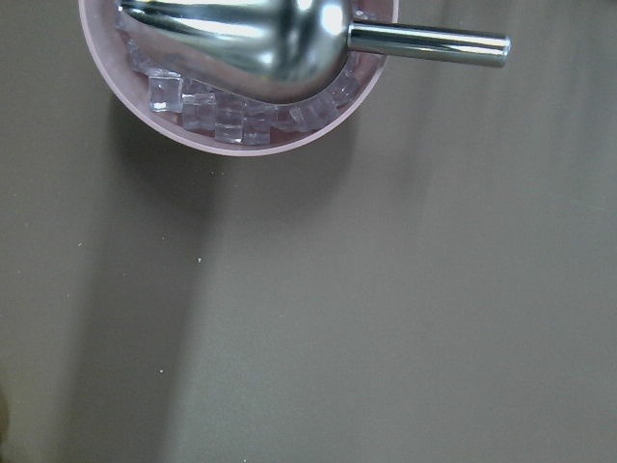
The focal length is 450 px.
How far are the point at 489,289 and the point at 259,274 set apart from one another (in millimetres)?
204

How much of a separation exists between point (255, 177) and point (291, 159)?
0.03 meters

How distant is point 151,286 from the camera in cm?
37.5

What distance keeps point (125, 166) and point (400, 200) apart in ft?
0.77

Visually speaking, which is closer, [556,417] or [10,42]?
[10,42]

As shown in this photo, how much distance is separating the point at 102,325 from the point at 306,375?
0.579 feet

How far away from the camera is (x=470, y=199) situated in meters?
0.40

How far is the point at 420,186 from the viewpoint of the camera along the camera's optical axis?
39.2 cm

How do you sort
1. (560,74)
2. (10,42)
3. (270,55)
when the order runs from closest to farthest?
(270,55) → (10,42) → (560,74)

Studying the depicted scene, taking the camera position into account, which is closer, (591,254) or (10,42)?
(10,42)

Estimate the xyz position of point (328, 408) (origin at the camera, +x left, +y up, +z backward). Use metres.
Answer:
(-0.016, -0.156, -0.389)

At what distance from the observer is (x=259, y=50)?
10.81 inches

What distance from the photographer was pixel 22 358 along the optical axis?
0.37m

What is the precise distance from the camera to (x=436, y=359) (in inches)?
15.57

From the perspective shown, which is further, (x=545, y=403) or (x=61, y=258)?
(x=545, y=403)

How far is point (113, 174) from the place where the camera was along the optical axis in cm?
37.0

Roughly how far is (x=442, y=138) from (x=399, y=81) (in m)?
0.06

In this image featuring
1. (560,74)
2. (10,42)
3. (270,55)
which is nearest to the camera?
(270,55)

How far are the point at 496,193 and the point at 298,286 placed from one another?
195 millimetres

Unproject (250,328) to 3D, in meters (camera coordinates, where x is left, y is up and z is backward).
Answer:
(0.051, -0.084, -0.382)

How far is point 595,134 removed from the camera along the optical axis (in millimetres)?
403

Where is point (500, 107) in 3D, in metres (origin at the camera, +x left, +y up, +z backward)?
(-0.170, 0.109, -0.396)

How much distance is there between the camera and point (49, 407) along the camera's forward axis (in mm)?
370
